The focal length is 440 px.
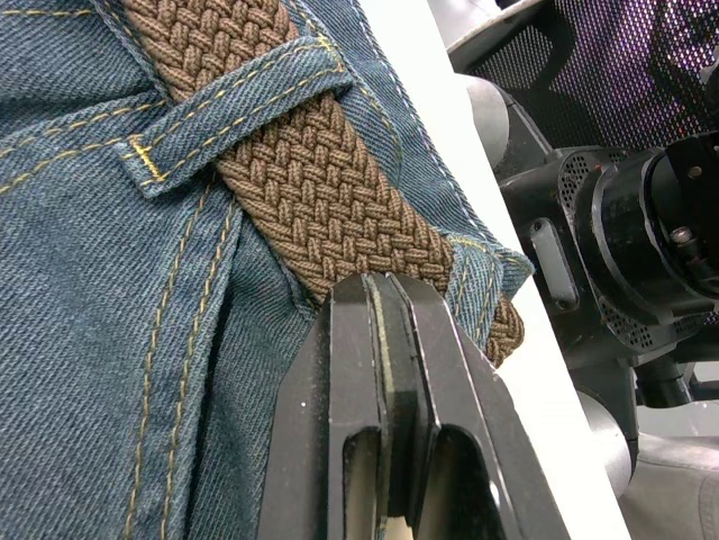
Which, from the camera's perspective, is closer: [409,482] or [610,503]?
[409,482]

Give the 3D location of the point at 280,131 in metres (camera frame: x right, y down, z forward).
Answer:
(-0.016, -0.029, 0.094)

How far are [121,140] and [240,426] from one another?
0.206ft

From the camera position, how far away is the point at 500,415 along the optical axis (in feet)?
0.195

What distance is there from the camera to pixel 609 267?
0.265 m

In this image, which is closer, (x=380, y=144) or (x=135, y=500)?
(x=135, y=500)

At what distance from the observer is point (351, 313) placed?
73 mm

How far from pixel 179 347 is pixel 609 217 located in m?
0.267

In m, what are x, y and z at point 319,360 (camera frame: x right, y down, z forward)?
(-0.006, 0.014, 0.067)

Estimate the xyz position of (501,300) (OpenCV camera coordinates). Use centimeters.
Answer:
(3.4, 0.8, 10.5)

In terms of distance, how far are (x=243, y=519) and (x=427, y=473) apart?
0.042m

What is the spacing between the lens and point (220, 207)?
0.095 metres

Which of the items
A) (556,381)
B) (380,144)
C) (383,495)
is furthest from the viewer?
(556,381)

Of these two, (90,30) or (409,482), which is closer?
(409,482)

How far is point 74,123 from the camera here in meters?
0.088

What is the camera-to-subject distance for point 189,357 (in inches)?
3.28

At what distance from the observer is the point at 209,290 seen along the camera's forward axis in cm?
8.9

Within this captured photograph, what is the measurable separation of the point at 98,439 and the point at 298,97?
75mm

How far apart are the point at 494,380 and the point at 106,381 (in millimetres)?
67

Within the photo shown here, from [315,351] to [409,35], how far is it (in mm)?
129

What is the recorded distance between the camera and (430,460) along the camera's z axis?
2.37 inches

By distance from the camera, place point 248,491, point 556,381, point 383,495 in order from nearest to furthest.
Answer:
point 383,495 → point 248,491 → point 556,381

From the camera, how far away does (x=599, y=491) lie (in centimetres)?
13.2
